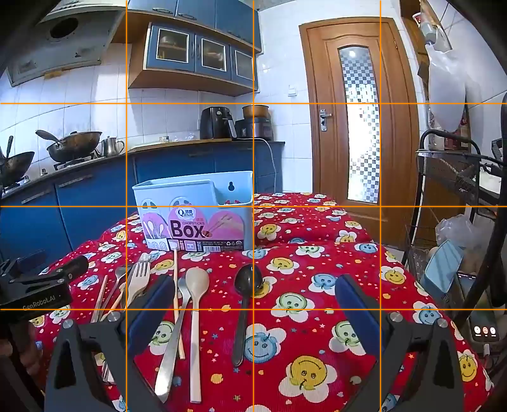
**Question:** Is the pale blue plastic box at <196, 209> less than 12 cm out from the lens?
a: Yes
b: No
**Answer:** b

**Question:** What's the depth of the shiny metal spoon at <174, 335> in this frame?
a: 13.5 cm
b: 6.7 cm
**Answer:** a

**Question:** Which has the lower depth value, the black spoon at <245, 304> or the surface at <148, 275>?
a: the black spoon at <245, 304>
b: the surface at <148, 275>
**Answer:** a

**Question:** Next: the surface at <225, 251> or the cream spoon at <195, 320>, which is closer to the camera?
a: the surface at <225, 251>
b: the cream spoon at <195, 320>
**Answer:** b

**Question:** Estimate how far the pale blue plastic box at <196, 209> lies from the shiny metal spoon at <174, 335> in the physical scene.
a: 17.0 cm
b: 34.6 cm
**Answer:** a

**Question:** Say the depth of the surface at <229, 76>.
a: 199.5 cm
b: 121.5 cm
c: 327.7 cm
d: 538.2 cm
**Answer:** b

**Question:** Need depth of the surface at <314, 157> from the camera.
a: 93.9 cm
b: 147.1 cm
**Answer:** b

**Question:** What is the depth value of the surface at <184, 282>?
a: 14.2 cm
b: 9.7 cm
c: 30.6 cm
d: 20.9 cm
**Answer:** d

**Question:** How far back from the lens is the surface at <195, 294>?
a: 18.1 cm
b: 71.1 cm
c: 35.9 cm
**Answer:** a

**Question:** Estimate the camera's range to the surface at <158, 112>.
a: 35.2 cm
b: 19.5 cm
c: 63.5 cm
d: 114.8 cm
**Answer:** d

